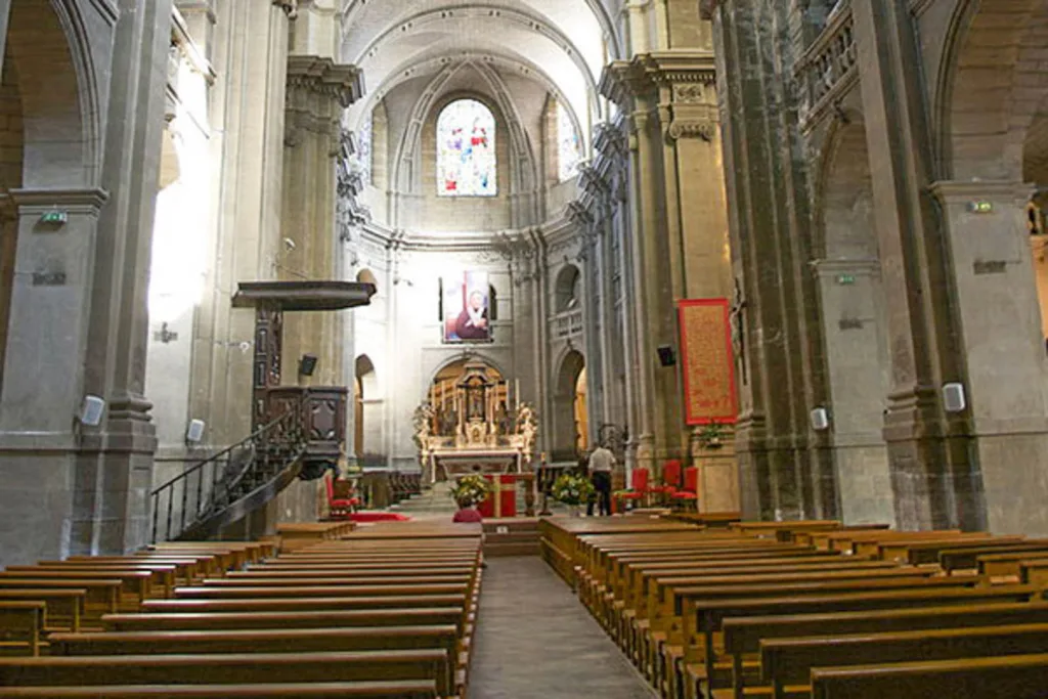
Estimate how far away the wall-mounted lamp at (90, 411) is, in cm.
693.4
